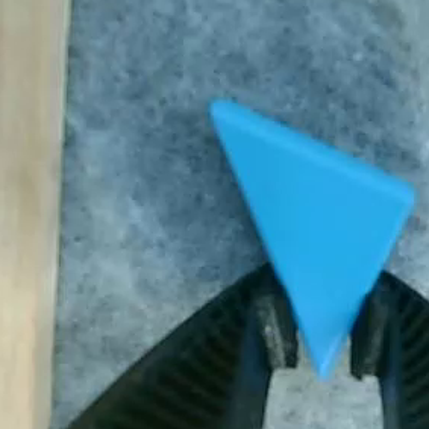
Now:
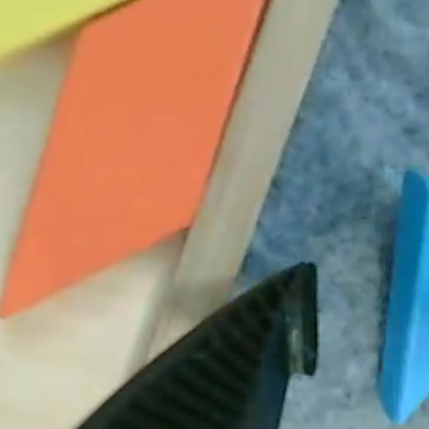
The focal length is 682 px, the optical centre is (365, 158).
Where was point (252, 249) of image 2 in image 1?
[69, 128]
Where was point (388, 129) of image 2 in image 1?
out of view
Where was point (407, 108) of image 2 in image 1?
out of view
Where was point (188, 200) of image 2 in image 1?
out of view
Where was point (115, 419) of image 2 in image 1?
on the gripper
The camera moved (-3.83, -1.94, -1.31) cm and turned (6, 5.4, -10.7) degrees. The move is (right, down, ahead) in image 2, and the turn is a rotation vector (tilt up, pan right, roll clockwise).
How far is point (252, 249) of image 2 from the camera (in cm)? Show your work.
Same point in image 1: (69, 128)
Lens distortion: small
With the camera's turn undone = (69, 128) rotated by (-6, -5.4, 10.7) degrees = (-5, 136)
Disparity in x = -5 − 252 = -257 px
Pixels from centre = -5 − 365 = -370 px
Depth = (focal length × move right − pixels from centre × move ahead) / disparity = (682 × (-3.83) − (-370) × (-1.31)) / (-257) = (-2612.06 − 484.7) / (-257) = -3096.76 / (-257) = 12.0 cm
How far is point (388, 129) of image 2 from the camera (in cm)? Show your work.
Same point in image 1: out of view, so can't triangulate
Depth by eye ≈ 12.1 cm
